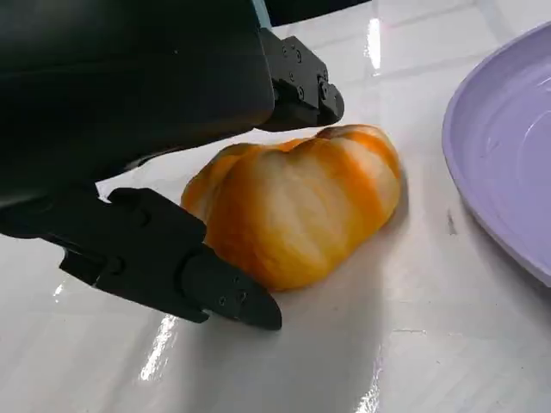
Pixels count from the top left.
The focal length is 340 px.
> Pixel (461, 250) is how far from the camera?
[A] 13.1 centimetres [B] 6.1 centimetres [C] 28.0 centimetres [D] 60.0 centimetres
A
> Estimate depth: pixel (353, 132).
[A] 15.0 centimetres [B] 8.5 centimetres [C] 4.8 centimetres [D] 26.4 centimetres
A
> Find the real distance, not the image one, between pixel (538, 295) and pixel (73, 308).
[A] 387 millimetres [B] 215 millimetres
B
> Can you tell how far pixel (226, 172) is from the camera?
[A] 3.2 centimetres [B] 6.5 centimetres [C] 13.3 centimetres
C
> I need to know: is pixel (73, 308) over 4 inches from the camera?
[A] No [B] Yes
B
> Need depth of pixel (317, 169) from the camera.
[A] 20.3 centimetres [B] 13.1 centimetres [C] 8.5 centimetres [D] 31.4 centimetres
B
